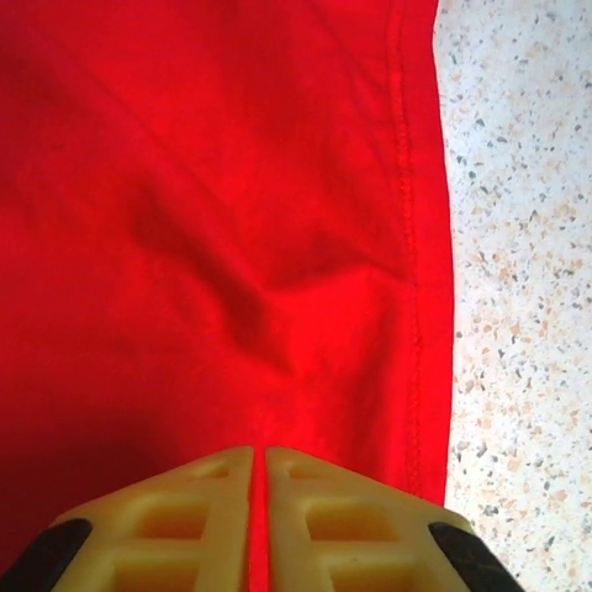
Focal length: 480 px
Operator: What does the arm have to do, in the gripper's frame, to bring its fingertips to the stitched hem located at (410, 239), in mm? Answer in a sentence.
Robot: In the tool frame, the stitched hem located at (410, 239) is offset from the fingertips by 45 mm to the right, 22 mm up and 71 mm forward.
